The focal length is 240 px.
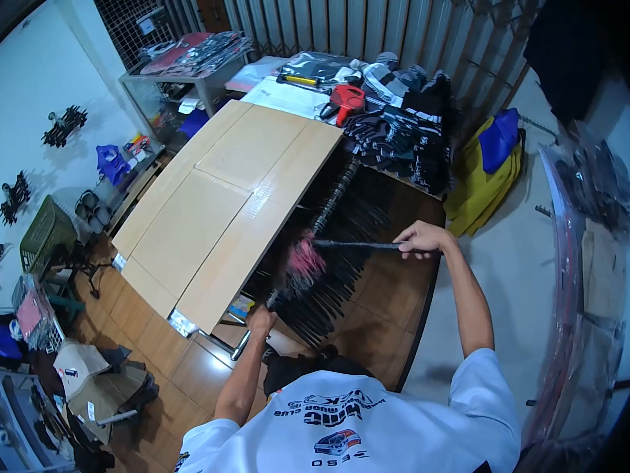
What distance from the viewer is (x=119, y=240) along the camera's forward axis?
613 mm

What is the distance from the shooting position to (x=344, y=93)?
798 millimetres

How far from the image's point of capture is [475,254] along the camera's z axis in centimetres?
112.3

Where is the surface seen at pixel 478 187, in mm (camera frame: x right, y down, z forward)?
(881, -260, 1055)

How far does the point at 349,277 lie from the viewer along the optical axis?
0.929m

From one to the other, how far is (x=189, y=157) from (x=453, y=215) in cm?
136.1

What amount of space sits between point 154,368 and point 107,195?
1.498 meters

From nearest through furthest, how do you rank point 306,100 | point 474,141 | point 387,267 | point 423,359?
point 306,100 < point 474,141 < point 423,359 < point 387,267

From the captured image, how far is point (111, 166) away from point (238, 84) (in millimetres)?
1221

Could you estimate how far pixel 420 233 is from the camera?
0.540m

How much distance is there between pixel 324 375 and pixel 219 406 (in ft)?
0.860

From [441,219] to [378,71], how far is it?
6.723 feet

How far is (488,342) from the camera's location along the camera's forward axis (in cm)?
33.6

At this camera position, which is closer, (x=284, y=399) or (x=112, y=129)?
(x=284, y=399)

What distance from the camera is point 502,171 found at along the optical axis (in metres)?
0.837

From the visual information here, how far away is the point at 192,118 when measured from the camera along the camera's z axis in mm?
1330

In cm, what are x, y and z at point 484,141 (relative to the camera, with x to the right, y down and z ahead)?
(88.2, -48.3, 94.2)

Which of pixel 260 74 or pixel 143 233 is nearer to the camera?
pixel 143 233

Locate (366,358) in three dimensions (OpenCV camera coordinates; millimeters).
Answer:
(353, 787, 1414)

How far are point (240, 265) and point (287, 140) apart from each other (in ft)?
1.427

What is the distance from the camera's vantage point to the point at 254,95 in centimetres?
87.7

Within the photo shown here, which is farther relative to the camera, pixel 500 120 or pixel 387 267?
pixel 387 267

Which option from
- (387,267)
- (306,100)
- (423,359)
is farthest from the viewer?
(387,267)
